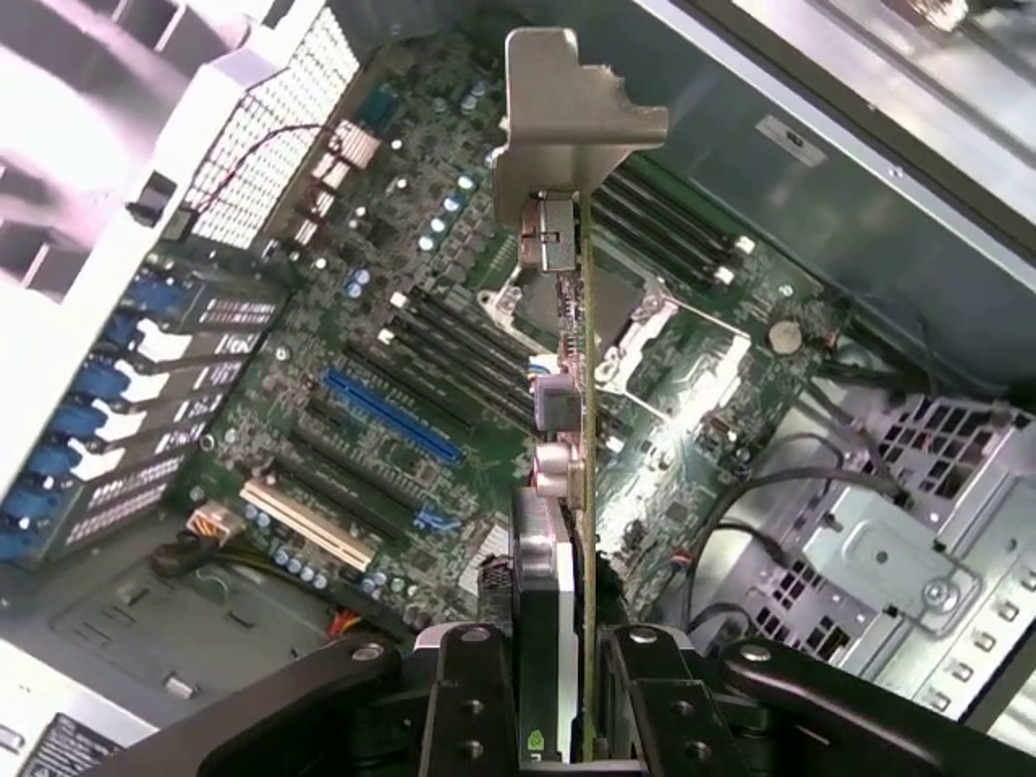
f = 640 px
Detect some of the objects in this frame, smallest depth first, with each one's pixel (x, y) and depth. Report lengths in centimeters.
- black cable: [878, 483]; 32.5 cm
- black cable: [188, 552]; 33.1 cm
- blue expansion slot: [345, 387]; 36.8 cm
- white expansion slot: [329, 536]; 37.1 cm
- green motherboard: [389, 397]; 37.8 cm
- black cable: [714, 609]; 38.2 cm
- black cable: [863, 334]; 38.8 cm
- black cable: [840, 373]; 39.2 cm
- black cable: [845, 420]; 39.8 cm
- black cable: [772, 547]; 40.2 cm

